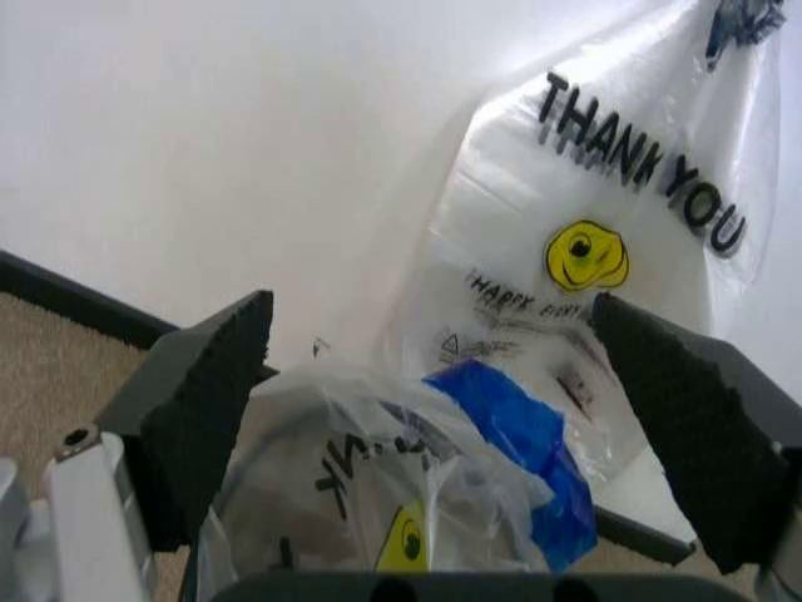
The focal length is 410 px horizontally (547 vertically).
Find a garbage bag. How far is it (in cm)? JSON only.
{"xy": [603, 250], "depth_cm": 39.0}
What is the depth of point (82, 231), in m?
0.439
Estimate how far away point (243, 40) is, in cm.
34.8
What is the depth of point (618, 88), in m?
0.321
